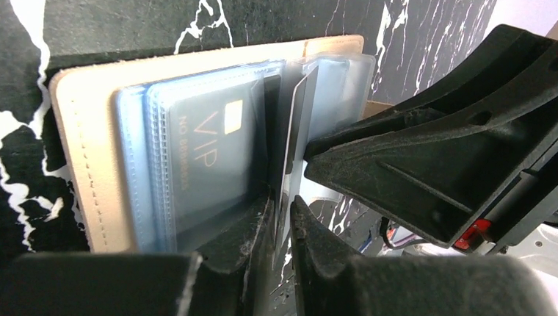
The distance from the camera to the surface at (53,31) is 7.0 centimetres.
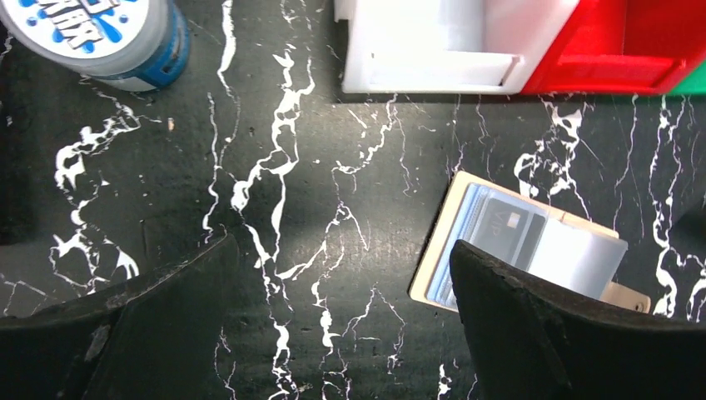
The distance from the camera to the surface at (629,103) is 29.2 centimetres.
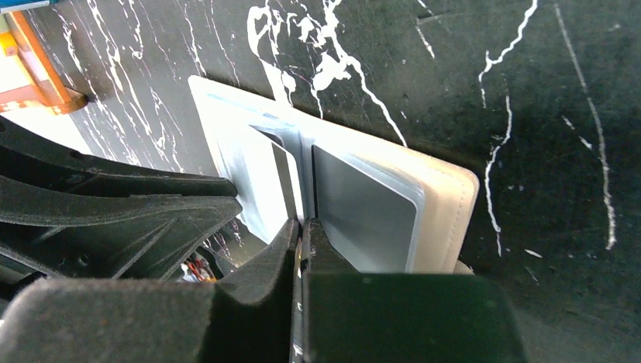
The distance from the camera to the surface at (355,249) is 15.7 centimetres.
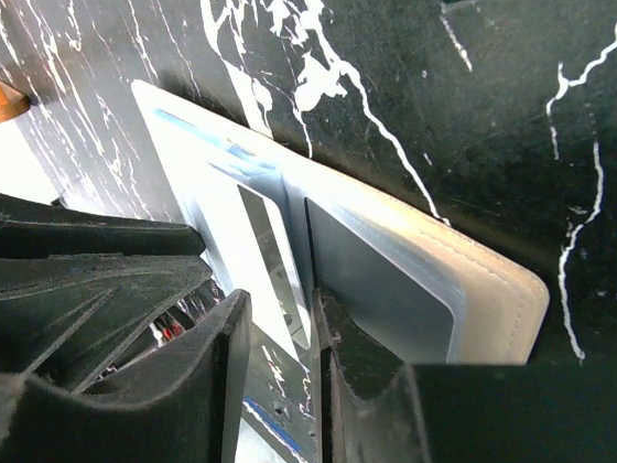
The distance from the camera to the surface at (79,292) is 16.6 centimetres.
